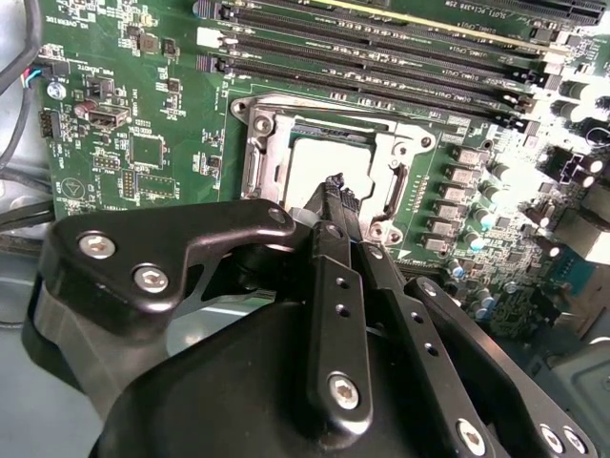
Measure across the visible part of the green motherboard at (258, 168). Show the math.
True size ≈ 28.1 cm
Opposite edges: (50, 168), (602, 168)
Apparent size = 602 - 50 = 552 px
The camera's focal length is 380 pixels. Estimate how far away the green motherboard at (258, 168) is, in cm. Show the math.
Depth = focal length * true size / apparent size = 380 * 28.1 / 552 = 19.3 cm
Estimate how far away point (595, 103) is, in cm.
18.1
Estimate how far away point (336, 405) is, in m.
0.061
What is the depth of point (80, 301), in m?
0.069
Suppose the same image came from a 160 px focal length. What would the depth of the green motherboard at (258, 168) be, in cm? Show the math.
Depth = focal length * true size / apparent size = 160 * 28.1 / 552 = 8.1 cm
